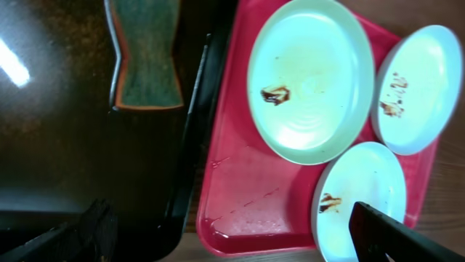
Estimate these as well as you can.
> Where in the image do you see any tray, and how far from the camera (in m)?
(240,181), 0.26 metres
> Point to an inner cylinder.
Can't see any inner cylinder
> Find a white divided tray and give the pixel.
Not found
